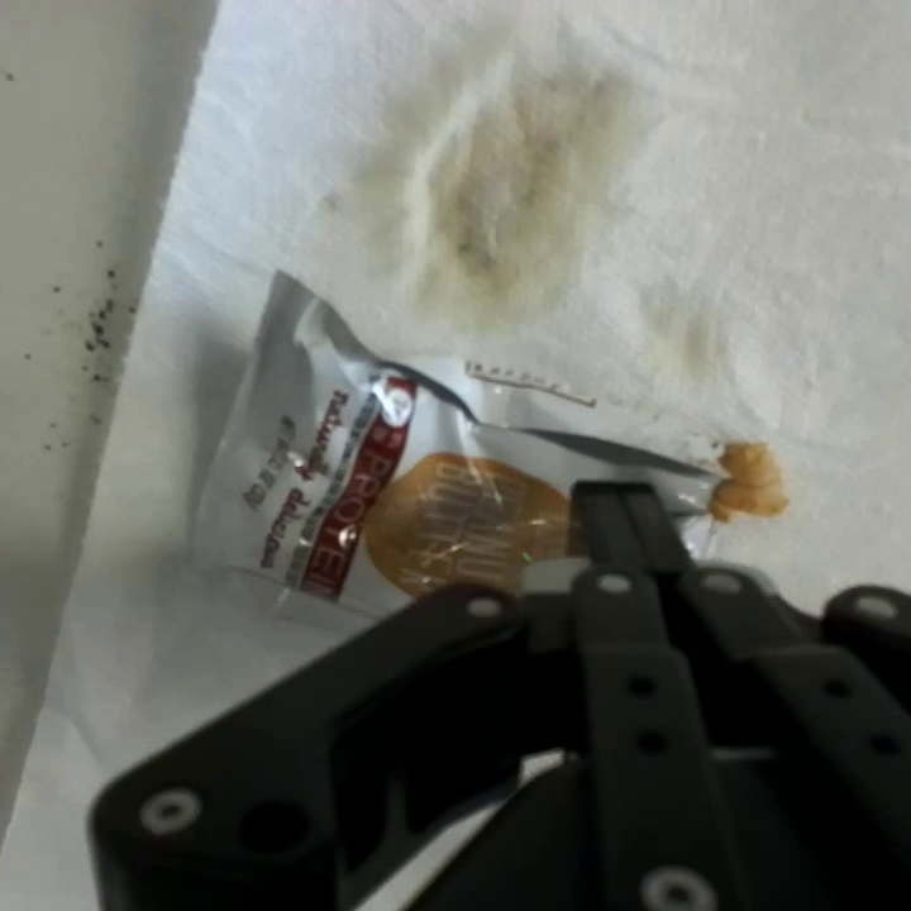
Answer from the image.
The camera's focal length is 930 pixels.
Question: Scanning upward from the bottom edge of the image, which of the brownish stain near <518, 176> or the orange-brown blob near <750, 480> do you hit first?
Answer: The orange-brown blob.

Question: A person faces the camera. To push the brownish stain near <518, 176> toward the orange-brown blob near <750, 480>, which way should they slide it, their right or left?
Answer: Left.

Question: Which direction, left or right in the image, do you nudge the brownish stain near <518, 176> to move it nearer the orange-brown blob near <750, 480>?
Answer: Right.

